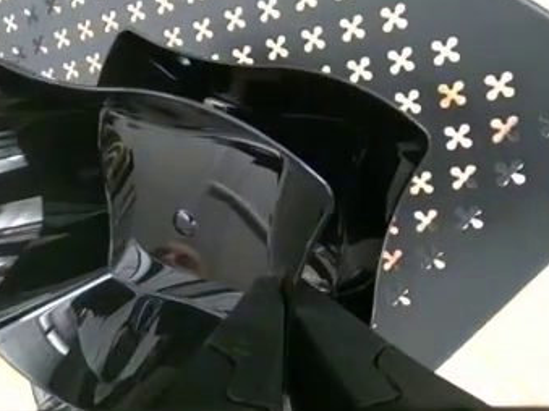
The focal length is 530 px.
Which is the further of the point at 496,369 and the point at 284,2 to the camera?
the point at 496,369

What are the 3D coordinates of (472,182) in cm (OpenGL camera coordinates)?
(5.2, 0.6, -14.3)

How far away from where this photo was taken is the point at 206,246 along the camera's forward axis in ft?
0.435

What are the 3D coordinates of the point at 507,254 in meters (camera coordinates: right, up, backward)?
(0.062, -0.013, -0.145)

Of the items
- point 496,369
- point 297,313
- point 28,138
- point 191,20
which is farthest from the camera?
point 496,369

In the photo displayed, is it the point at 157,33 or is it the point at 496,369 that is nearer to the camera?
the point at 157,33

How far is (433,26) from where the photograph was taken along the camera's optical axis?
135 millimetres

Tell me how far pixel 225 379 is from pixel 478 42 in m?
0.108

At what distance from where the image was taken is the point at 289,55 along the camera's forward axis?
151 millimetres

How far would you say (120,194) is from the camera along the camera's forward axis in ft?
0.454

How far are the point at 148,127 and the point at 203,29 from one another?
1.81 inches

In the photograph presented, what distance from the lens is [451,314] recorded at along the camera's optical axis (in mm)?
156

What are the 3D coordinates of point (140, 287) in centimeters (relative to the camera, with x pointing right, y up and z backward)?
(-3.6, -2.2, -13.9)

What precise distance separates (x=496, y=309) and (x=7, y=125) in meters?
0.141

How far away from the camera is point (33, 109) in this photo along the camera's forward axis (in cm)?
12.8

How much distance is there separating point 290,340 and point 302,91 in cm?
7.5

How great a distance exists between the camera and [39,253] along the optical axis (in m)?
0.140

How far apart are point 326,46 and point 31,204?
9.2cm

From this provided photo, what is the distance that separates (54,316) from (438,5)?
0.420ft

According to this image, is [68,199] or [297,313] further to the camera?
[68,199]

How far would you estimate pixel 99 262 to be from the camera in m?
0.141

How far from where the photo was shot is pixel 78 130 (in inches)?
5.22

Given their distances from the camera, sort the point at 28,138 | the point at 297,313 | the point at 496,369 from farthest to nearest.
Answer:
the point at 496,369 → the point at 28,138 → the point at 297,313
